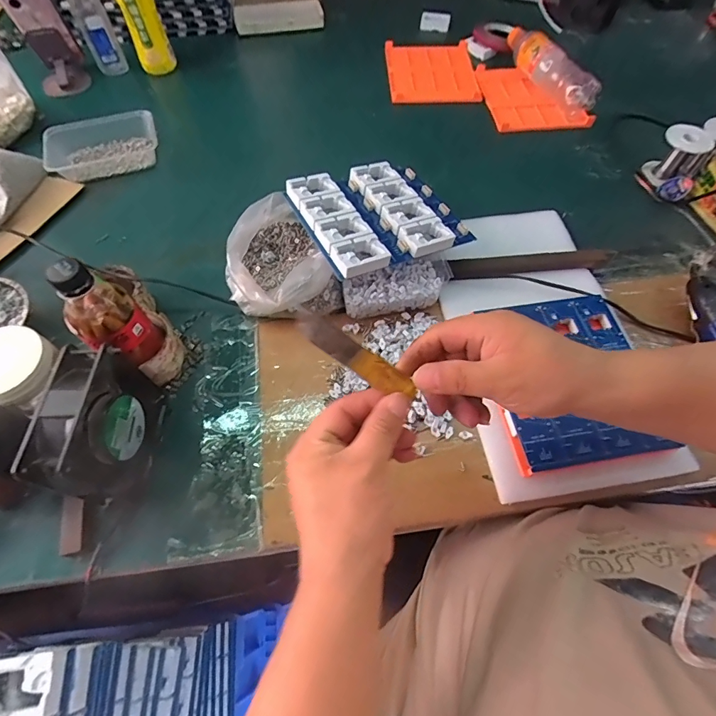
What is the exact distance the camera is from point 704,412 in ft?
0.91

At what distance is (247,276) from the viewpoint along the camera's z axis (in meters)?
0.46

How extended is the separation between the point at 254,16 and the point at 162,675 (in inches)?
43.45

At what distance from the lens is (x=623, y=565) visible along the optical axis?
0.30m

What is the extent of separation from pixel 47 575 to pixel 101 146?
62.8 centimetres

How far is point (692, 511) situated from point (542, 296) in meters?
0.28

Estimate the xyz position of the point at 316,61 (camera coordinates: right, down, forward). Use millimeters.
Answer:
(-86, -610, 837)

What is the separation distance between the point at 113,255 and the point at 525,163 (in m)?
0.67

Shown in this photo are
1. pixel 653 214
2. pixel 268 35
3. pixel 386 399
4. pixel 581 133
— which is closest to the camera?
pixel 386 399

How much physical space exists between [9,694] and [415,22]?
116.6 centimetres

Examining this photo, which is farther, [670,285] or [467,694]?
[670,285]

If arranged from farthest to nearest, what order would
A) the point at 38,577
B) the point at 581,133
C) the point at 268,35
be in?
the point at 268,35 → the point at 581,133 → the point at 38,577

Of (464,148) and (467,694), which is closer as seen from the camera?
(467,694)

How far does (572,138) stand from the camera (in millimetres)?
687

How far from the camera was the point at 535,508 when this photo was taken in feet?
1.32

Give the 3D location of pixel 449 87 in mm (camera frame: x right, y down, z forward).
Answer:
(174, -512, 767)

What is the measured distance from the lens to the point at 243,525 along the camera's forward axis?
39.7 cm

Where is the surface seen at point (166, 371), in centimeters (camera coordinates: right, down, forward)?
(-21.4, 1.5, 45.4)

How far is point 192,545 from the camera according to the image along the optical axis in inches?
15.20

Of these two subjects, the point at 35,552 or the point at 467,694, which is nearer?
the point at 467,694

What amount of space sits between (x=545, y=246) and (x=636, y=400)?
1.160 feet

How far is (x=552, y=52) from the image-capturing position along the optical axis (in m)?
0.70

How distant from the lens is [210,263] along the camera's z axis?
0.58 m
